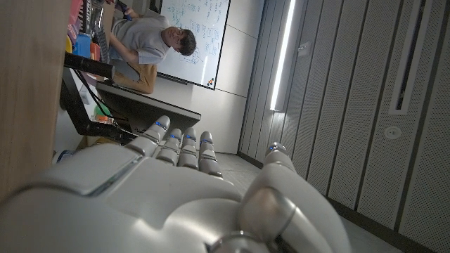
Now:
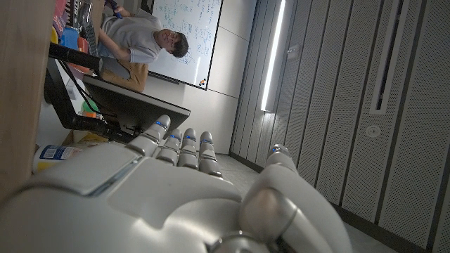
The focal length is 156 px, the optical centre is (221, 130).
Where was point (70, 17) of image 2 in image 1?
[83, 24]
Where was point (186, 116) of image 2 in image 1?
[196, 120]
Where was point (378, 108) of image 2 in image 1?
[399, 108]
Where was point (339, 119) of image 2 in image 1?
[355, 119]
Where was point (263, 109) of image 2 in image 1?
[272, 108]
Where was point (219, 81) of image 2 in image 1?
[227, 80]
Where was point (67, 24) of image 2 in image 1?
[80, 31]
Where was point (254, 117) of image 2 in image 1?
[263, 116]
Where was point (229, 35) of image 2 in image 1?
[237, 33]
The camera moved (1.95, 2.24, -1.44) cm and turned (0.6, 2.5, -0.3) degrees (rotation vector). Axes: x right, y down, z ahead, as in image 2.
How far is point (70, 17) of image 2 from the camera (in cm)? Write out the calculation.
Match in image 1: (83, 24)
Lens distortion: small, but non-square pixels can throw off triangulation
Depth ≈ 56.1 cm
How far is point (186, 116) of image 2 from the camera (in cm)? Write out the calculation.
Match in image 1: (196, 120)
Lens distortion: small
With the camera's turn undone = (196, 120) rotated by (-0.6, -2.5, 0.3) degrees = (189, 121)
Disparity in y = 121 - 116 = 5 px, too small to triangulate
Depth ≈ 66.4 cm
